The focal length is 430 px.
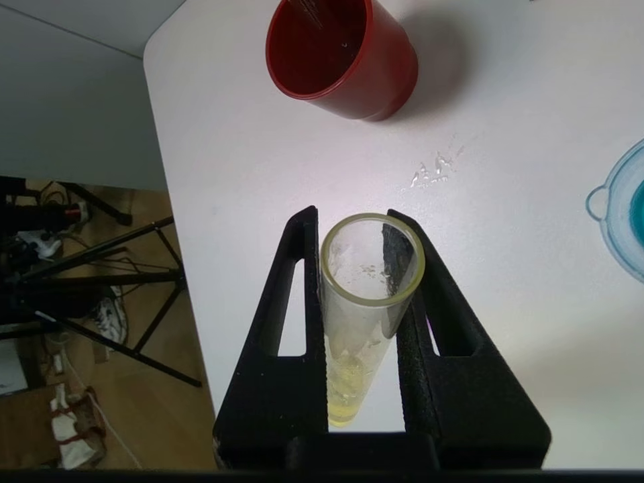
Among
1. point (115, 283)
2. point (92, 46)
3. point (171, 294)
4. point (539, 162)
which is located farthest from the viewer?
point (171, 294)

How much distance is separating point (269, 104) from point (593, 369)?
1.109ft

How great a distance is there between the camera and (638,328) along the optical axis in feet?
0.83

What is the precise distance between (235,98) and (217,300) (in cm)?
21.1

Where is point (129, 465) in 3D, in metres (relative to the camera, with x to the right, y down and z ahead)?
(-0.863, 1.003, 1.919)

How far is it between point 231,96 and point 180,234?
164 millimetres

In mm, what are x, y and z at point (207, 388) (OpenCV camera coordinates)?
(-429, 552, 1616)

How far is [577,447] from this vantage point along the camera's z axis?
27.0 cm

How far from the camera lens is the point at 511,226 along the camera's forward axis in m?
0.29

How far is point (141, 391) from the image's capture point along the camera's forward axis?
186.7 centimetres

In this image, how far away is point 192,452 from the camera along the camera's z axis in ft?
5.45

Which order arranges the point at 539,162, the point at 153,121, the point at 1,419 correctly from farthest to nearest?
the point at 1,419 → the point at 153,121 → the point at 539,162

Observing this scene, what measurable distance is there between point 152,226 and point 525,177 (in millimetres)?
1266

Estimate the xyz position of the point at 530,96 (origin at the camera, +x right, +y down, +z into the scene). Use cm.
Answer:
(13.9, -9.6, 28.8)

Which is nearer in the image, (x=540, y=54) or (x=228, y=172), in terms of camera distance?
(x=540, y=54)

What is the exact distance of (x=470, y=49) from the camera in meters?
0.31

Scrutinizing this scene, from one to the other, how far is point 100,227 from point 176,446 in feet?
3.49

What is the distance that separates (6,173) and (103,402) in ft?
5.40

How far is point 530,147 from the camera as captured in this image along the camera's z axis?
0.29 meters

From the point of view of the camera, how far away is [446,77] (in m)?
0.32

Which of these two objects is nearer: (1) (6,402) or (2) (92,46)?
(2) (92,46)

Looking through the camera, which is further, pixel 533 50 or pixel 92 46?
pixel 92 46

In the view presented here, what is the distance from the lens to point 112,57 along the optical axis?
54.3 cm
